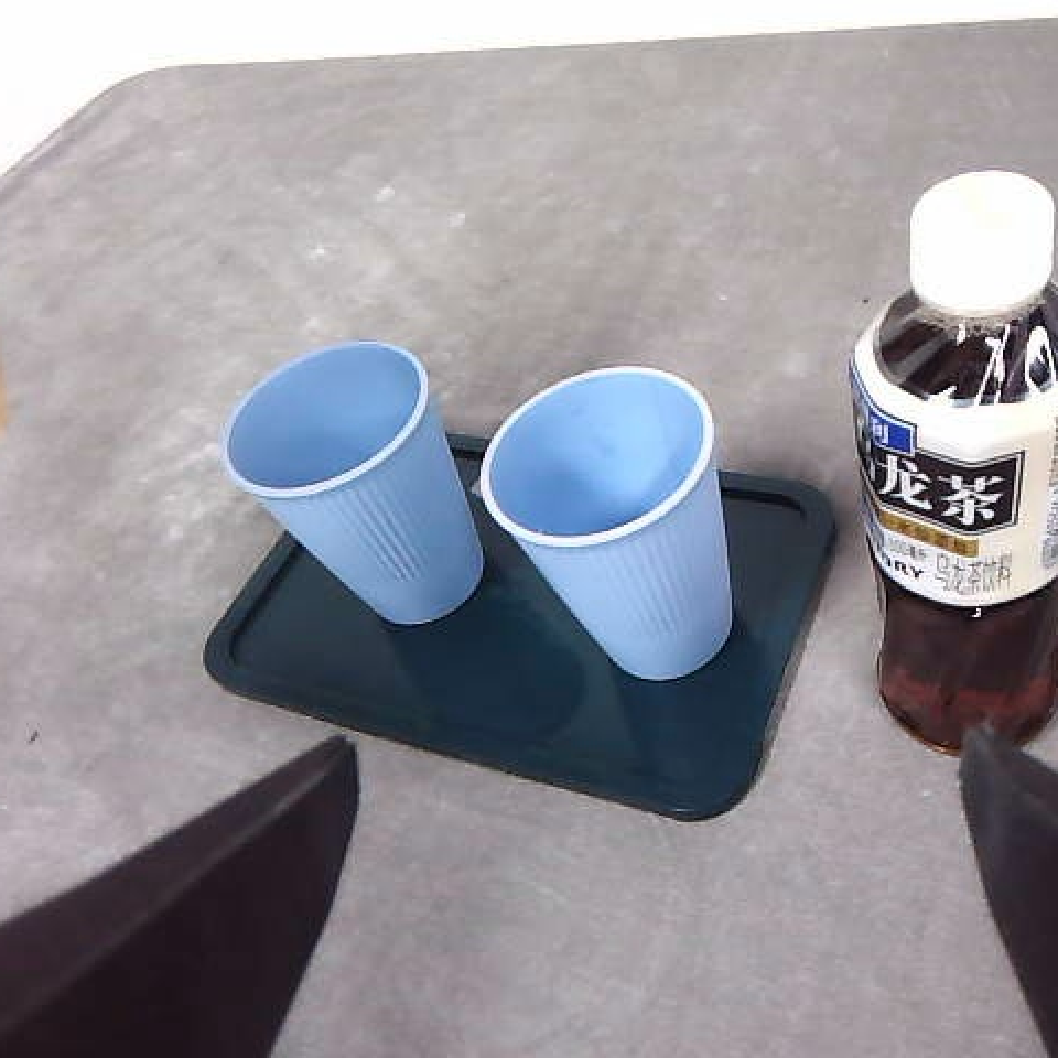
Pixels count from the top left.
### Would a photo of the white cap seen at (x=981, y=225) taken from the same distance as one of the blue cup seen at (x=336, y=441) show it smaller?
yes

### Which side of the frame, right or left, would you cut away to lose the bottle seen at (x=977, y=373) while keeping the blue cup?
right

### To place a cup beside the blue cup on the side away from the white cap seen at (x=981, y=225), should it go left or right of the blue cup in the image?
left

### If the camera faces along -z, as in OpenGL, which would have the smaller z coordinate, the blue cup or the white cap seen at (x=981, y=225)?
the blue cup

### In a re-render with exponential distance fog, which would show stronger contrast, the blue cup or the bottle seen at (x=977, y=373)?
the bottle

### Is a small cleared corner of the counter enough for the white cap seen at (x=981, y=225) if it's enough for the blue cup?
yes

